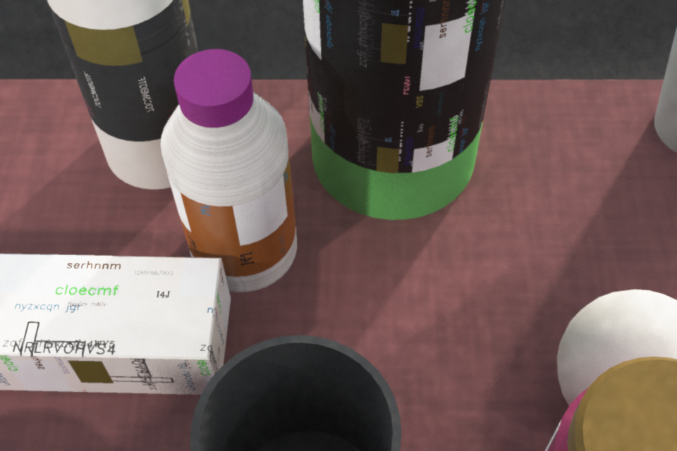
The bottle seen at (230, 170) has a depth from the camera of 0.36 m.
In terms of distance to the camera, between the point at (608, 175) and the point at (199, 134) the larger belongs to the point at (608, 175).
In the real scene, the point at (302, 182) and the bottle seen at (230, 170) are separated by 0.11 m, point to point.
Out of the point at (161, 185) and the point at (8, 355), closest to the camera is the point at (8, 355).
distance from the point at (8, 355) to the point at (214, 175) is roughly 0.12 m
